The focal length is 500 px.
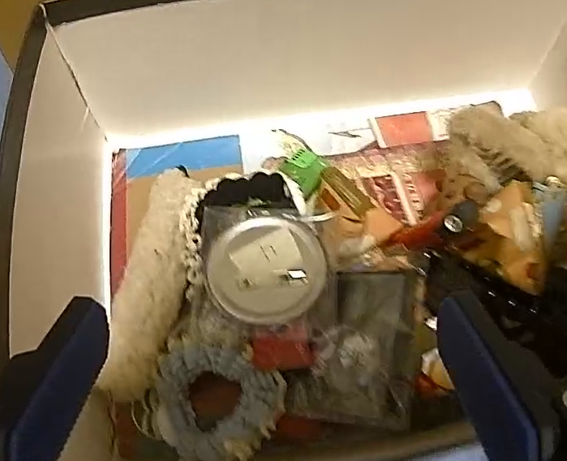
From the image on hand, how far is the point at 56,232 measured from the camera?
20.9 cm

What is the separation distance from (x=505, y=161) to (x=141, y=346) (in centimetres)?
19.9

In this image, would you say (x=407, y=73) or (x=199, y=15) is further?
(x=407, y=73)

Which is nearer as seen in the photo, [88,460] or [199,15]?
[88,460]

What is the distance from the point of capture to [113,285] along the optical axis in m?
0.261

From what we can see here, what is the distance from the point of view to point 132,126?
0.291m

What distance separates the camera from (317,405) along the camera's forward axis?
0.204 m

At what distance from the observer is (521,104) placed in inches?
12.39

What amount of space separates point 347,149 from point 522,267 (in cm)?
12.9

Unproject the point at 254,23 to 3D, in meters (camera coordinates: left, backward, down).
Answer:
(0.014, -0.232, -0.102)

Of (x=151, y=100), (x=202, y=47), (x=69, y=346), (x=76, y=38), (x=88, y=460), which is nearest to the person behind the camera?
(x=69, y=346)

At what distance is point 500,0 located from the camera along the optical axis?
23.6 centimetres

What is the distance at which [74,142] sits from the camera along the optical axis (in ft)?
0.798

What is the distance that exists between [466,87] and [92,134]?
0.237m

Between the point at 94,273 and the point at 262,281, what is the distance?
0.100 metres

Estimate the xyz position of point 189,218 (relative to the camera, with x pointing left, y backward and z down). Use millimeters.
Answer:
(44, -233, -5)

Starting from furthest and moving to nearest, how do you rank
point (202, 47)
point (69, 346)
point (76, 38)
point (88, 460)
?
point (202, 47), point (76, 38), point (88, 460), point (69, 346)

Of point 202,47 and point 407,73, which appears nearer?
point 202,47

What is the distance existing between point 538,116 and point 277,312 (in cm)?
17.1

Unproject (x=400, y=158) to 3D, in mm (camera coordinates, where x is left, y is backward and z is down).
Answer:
(-70, -293, -42)

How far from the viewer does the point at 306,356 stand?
0.673ft

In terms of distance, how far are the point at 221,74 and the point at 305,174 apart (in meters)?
0.072

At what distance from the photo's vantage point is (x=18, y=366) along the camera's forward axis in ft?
0.278
